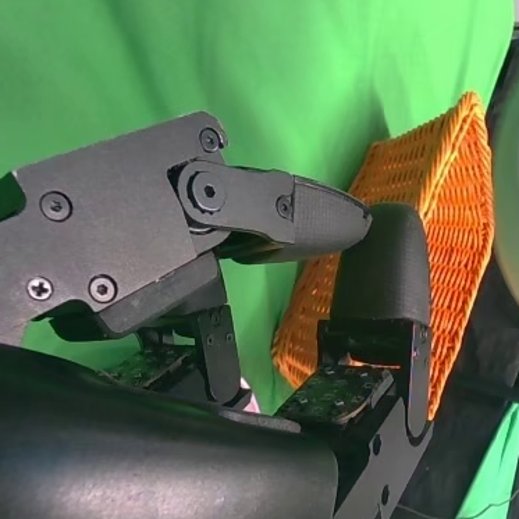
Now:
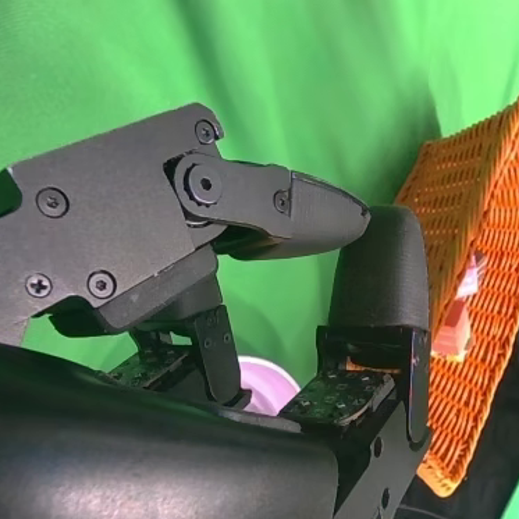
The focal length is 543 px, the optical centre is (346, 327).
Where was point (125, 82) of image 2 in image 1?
[62, 92]
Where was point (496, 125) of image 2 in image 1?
[438, 128]
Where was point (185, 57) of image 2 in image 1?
[123, 67]
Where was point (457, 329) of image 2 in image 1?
hidden
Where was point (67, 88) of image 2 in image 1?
[2, 99]
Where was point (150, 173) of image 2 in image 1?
moved
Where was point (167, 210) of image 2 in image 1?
moved
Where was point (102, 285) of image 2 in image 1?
moved
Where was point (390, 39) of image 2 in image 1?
[333, 45]
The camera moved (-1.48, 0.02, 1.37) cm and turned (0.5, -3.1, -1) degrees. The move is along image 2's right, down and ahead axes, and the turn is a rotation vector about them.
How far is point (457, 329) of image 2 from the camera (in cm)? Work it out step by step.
Same point in image 1: hidden, so can't triangulate
Estimated depth ≈ 33.1 cm
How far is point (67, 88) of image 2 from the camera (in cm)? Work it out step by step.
Same point in image 1: (2, 99)
Lens distortion: too large to triangulate
Estimated depth ≈ 18.0 cm
